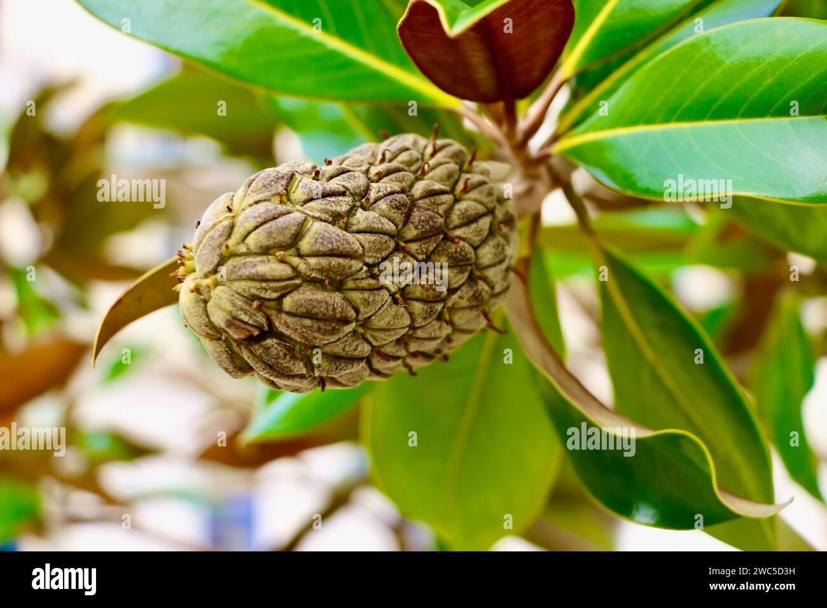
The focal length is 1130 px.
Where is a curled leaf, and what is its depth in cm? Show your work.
Location: (655, 459)
Endpoints: (506, 305), (712, 523)
Size in pixels = √((712 − 506)² + (523 − 305)²) = 300 px
Actual size ≈ 8.1 cm
Distance = focal length × actual size ÷ size in pixels = 1130 × 8.1 ÷ 300 = 30.5 cm
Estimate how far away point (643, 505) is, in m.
0.308
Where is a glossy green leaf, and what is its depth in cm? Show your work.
Location: (681, 382)
Endpoints: (602, 261), (773, 546)
Size in pixels = √((773 − 602)² + (546 − 261)²) = 332 px
Actual size ≈ 10.3 cm
Distance = focal length × actual size ÷ size in pixels = 1130 × 10.3 ÷ 332 = 35.1 cm
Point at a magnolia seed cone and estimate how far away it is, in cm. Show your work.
Location: (336, 261)
Endpoints: (182, 315), (513, 214)
Size in pixels = √((513 − 182)² + (315 − 214)²) = 346 px
Actual size ≈ 8.7 cm
Distance = focal length × actual size ÷ size in pixels = 1130 × 8.7 ÷ 346 = 28.4 cm
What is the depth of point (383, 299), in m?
0.285
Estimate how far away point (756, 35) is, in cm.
28.6
